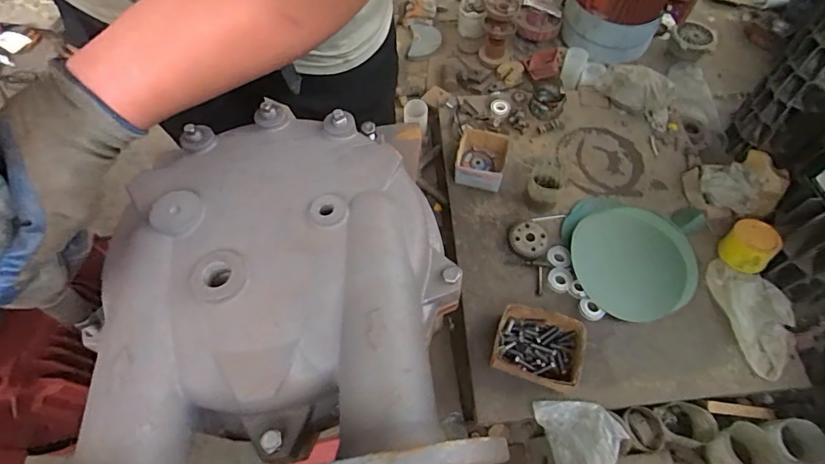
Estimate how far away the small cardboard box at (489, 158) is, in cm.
128.9
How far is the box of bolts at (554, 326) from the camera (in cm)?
100.7
